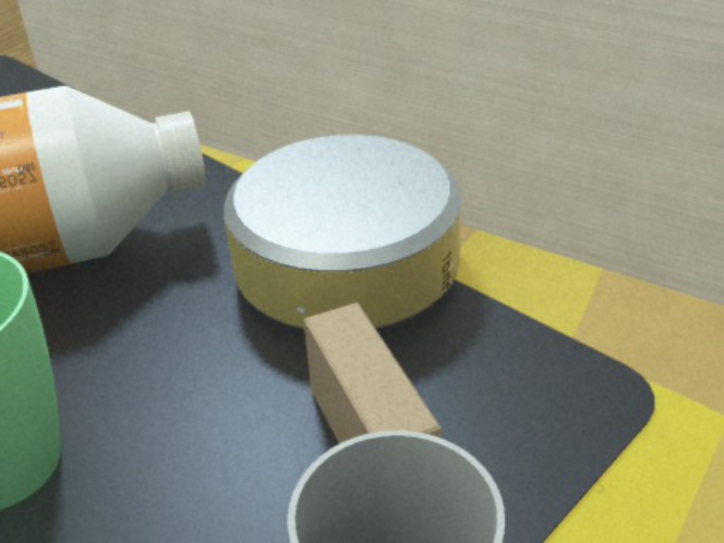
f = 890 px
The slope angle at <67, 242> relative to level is 74°.
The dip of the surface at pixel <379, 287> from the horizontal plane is 90°.
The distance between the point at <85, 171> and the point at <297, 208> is 7.5 cm.
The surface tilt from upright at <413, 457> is 1°.
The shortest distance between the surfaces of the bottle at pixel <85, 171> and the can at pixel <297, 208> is 1.4 cm.
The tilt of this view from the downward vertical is 52°.
